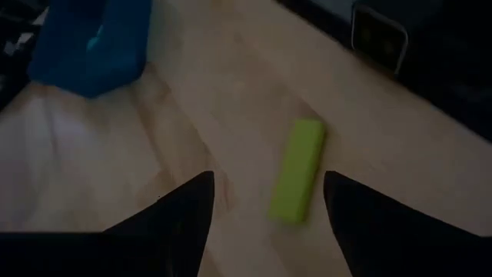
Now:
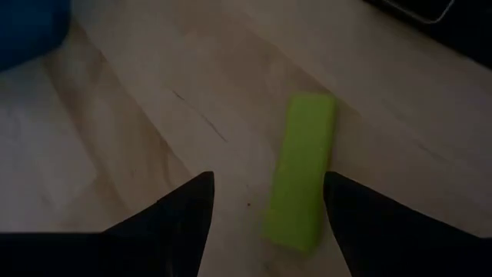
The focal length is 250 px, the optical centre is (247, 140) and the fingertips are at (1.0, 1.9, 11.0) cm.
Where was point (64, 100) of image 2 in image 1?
[141, 117]
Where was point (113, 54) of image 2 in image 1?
[177, 87]
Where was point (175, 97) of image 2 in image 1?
[217, 120]
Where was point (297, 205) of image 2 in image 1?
[292, 194]
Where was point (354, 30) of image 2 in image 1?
[345, 76]
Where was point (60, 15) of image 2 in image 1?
[140, 57]
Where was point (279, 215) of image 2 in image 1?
[280, 199]
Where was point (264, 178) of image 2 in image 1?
[271, 175]
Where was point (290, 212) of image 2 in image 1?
[287, 198]
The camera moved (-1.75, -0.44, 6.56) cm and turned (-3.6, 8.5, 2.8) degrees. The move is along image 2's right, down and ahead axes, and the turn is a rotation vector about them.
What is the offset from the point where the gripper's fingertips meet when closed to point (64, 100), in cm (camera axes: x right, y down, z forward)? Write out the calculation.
In image 1: (141, 117)
Lens distortion: small, but the point shifts too little to triangulate reliably
Depth ≈ 20.5 cm
Right of the camera ≈ -15.3 cm
Down from the camera ≈ -3.4 cm
From the fingertips = (right, down, depth) − fingertips = (-15.3, -3.4, 20.5) − (1.0, 1.9, 11.0) = (-16.3, -5.3, 9.5) cm
Between the fingers? no
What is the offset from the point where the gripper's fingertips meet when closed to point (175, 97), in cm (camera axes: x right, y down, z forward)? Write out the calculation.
In image 1: (217, 120)
Lens distortion: small
Without the rotation = (217, 120) rotated by (3.6, -8.5, -2.8) degrees = (177, 106)
Disparity in y = 106 − 97 = 9 px, too small to triangulate
Depth ≈ 17.2 cm
Right of the camera = (x − centre x) × depth / focal length = (175 − 247) × 17.2 / 250 = -5.0 cm
Down from the camera = (y − centre y) × depth / focal length = (97 − 140) × 17.2 / 250 = -3.0 cm
From the fingertips = (right, down, depth) − fingertips = (-5.0, -3.0, 17.2) − (1.0, 1.9, 11.0) = (-6.0, -4.9, 6.2) cm
Between the fingers? no
